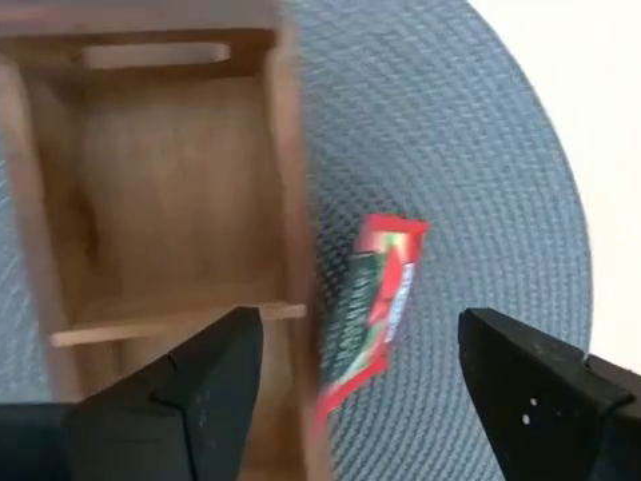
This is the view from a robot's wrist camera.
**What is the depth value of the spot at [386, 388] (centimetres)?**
19.0 centimetres

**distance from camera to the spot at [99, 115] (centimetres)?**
14.6 centimetres

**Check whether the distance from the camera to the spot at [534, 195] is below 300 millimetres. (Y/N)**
Y

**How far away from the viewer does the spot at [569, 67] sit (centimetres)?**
17.7 centimetres

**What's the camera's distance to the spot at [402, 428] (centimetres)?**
19.5 centimetres

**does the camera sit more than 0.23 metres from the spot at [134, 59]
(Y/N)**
N

